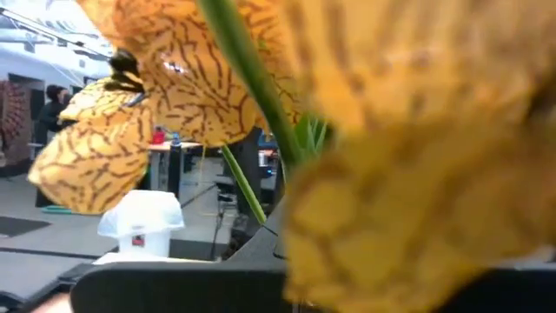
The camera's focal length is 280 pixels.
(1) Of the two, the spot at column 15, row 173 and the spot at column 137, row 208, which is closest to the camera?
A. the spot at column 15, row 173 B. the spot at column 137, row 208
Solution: B.
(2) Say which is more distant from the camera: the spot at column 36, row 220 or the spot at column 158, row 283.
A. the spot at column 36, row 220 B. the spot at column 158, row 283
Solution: A.
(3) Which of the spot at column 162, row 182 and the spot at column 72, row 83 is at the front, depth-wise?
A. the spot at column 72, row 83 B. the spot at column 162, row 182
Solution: B.
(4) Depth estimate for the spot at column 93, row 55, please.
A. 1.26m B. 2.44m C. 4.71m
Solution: C.
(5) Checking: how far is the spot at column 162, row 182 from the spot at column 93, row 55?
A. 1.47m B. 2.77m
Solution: B.
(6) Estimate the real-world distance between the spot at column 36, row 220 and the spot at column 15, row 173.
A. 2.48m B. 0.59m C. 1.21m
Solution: A.
